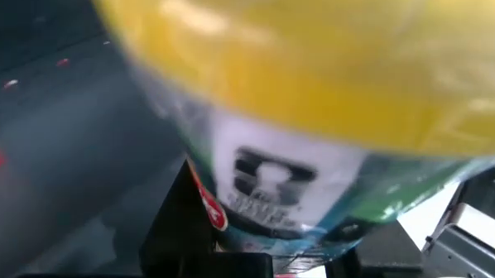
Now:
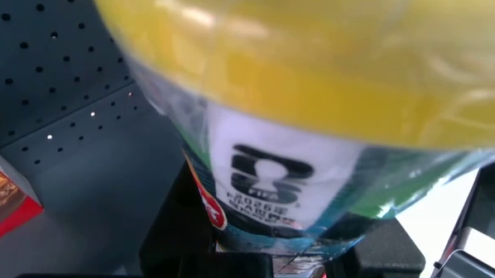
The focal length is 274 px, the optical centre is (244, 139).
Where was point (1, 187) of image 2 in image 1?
out of view
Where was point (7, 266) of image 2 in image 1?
out of view
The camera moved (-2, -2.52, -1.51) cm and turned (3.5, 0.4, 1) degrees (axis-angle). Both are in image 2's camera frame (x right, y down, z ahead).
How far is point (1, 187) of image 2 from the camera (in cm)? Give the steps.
In image 1: out of view, so can't triangulate
Depth by eye ≈ 22.4 cm
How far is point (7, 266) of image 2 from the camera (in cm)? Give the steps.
In image 1: out of view, so can't triangulate
Depth by eye ≈ 23.8 cm
